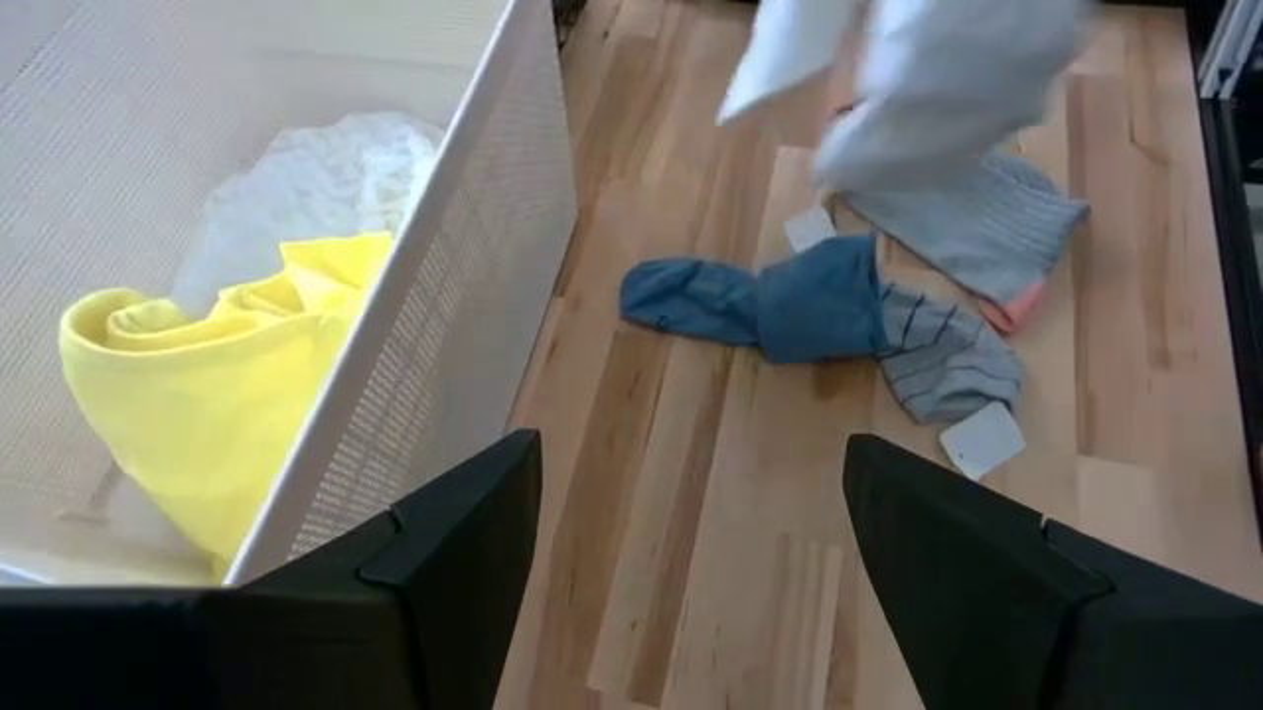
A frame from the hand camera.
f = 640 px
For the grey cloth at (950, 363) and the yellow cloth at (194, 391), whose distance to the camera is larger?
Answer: the grey cloth
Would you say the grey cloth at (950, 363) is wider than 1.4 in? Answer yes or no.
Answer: yes
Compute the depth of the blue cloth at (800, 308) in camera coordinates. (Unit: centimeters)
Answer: 42.2 cm
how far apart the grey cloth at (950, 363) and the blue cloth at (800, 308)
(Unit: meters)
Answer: 0.102 m
